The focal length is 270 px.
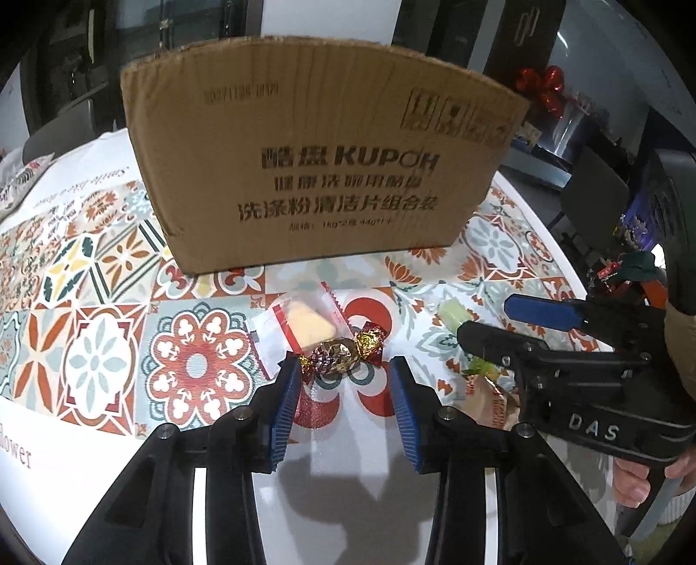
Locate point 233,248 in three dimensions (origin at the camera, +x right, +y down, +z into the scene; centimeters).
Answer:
(-7.3, -3.1, 16.3)

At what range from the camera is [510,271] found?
0.753 feet

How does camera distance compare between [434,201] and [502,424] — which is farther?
[434,201]

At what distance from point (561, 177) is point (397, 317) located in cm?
309.4

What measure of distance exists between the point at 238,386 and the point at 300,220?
0.350 feet

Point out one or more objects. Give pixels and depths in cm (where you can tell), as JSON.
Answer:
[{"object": "cardboard box", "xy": [322, 160], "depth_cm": 12.6}, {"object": "yellow biscuit", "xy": [304, 324], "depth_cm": 15.7}, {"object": "gold-and-red foil candy", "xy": [339, 352], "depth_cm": 14.3}, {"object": "red ornament", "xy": [543, 87]}, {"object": "table", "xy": [69, 214]}]

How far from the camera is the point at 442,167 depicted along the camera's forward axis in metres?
0.146

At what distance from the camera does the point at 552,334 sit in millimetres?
194

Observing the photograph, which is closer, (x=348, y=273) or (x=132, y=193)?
(x=348, y=273)

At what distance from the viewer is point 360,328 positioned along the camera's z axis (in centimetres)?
17.3

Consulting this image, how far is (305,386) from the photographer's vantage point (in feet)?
0.480

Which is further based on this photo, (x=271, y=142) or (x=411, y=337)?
(x=411, y=337)

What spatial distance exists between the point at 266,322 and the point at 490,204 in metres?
0.307

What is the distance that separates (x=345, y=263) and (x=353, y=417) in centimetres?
11.2

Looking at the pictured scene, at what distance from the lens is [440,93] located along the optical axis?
0.101 m

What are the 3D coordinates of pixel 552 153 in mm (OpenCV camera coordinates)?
(2309, -1590, 1984)

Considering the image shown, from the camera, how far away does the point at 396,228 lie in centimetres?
18.8

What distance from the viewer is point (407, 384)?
3.78 inches
